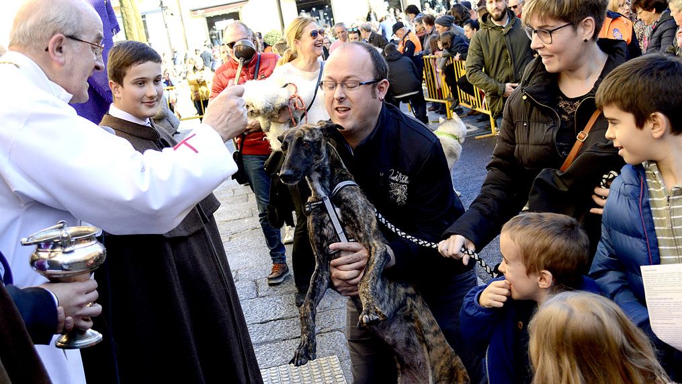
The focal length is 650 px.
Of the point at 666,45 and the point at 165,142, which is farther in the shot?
the point at 666,45

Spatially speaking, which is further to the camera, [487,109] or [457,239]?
[487,109]

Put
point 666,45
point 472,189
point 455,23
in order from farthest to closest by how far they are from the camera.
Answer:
point 455,23
point 472,189
point 666,45

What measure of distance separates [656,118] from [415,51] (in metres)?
14.0

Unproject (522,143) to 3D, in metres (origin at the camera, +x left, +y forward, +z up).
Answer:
(-0.88, 3.16, 0.23)

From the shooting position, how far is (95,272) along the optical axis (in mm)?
2832

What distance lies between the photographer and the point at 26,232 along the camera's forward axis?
2377mm

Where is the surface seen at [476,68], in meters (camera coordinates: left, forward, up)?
(-1.86, 9.02, 1.70)

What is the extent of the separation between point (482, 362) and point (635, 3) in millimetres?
6066

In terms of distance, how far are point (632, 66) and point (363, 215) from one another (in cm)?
124

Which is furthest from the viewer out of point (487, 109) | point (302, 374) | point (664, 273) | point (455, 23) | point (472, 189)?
point (455, 23)

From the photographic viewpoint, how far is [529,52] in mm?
8484

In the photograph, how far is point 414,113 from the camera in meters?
12.5

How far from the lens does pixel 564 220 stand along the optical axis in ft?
8.25

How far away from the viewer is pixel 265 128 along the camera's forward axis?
5.27 metres

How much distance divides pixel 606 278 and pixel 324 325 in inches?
115

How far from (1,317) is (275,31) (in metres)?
24.5

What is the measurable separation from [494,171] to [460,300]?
68 centimetres

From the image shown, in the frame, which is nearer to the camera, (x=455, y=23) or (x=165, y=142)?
(x=165, y=142)

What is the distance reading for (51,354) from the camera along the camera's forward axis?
2400 millimetres

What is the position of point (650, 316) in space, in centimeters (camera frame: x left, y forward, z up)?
(-106, 224, -43)

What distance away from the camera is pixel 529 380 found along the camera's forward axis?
99.2 inches

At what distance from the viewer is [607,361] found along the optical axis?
6.48ft
